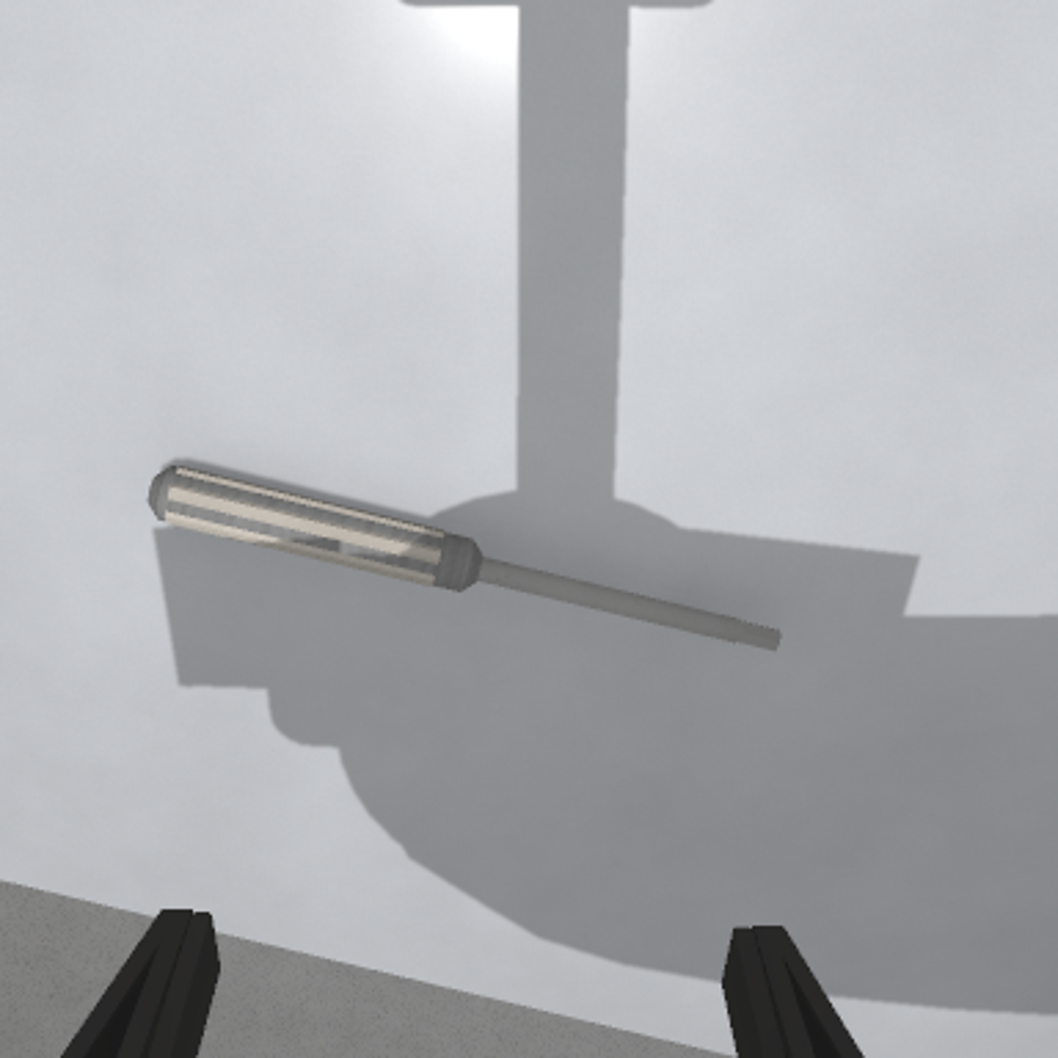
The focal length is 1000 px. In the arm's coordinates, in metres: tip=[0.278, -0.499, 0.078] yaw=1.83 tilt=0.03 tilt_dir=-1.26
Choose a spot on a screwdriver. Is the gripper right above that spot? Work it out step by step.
Screwdriver: pixel (400, 549)
Spot straight below the gripper: (498, 481)
Error right in the image ~ -0.021 m
Error up in the image ~ -0.012 m
Image right, in the arm's axes = (cos(yaw), sin(yaw)) = (cos(1.83), sin(1.83)) = (-0.256, 0.967)
Image up, in the arm's axes = (-sin(yaw), cos(yaw)) = (-0.967, -0.256)
Move = error right * image right + error up * image up = -0.021 * (-0.256, 0.967) + (-0.012) * (-0.967, -0.256) = (0.017, -0.017) m
Goal = tip + move = (0.278, -0.499) + (0.017, -0.017) = (0.295, -0.516) m
Length of the move = sqrt(0.017**2 + (-0.017)**2) = 0.024 m
Lined up (within 0.02 m)? 0.024 >= 0.02, so no
